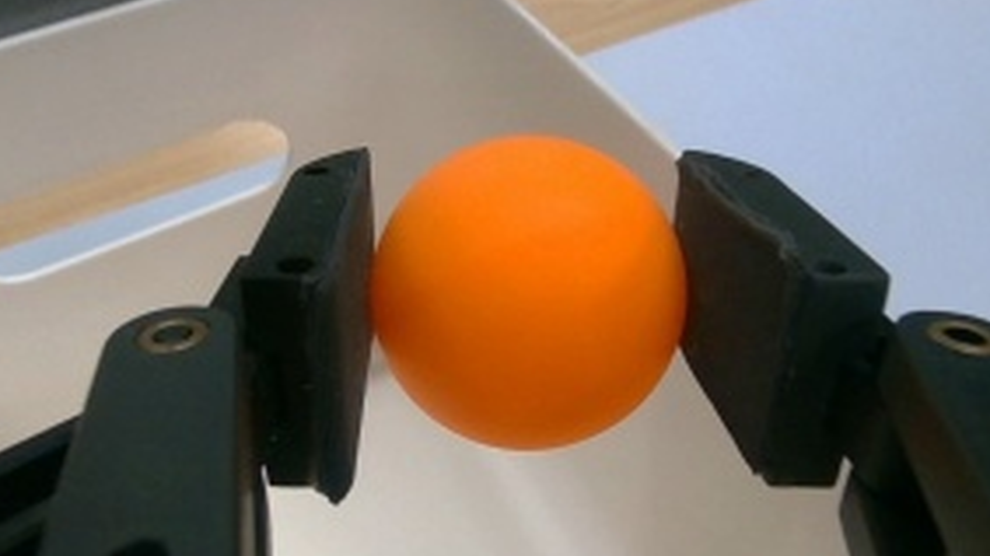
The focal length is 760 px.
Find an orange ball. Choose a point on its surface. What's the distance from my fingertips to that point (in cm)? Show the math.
Where the fingertips would meet: pixel (508, 247), depth ≈ 10.8 cm
Orange ball: pixel (529, 278), depth ≈ 9.7 cm
Forward = object depth - fingertip depth = 9.7 - 10.8 = -1.1 cm
Right of the fingertips ≈ 0.2 cm
Down from the fingertips ≈ 0.4 cm
Distance = √(forward² + right² + down²) = √((-1.1)² + 0.2² + 0.4²) = 1.2 cm
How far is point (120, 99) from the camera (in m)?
0.172
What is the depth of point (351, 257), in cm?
9.6
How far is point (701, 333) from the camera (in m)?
0.104
